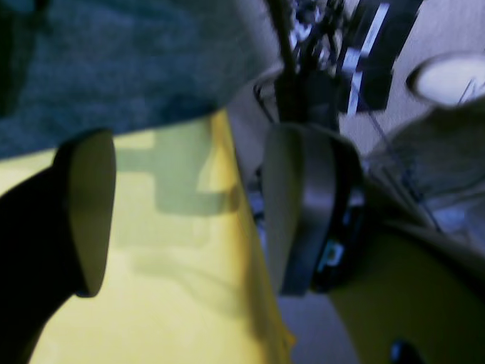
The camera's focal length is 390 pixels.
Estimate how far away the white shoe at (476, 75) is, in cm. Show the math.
Physical span ≈ 10.0 cm
Edge pixels: (470, 53), (482, 96)
Span in the image = √((482 - 470)² + (96 - 53)²) = 45 px
Depth = focal length · physical span / span in the image = 390 · 10.0 / 45 = 86.7 cm
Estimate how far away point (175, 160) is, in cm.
18.4
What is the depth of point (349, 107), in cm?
90.1
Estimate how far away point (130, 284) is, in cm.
23.2
